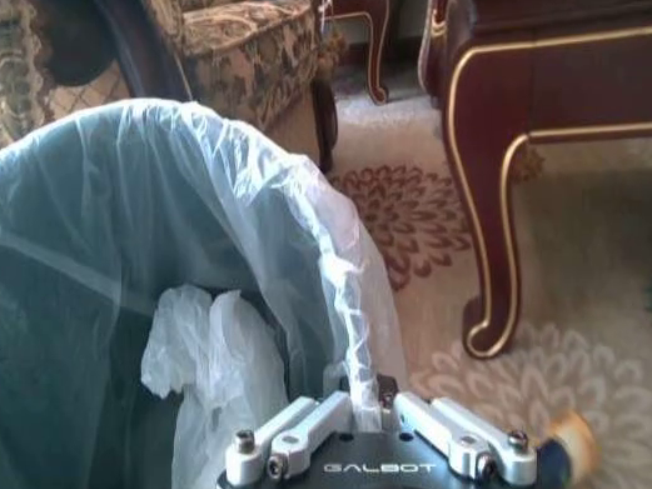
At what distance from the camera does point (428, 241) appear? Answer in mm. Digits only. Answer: 1000
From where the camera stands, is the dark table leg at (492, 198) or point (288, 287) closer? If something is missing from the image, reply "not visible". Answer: point (288, 287)
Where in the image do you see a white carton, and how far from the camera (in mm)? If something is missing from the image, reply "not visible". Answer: not visible
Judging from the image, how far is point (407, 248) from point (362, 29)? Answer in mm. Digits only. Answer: 1081
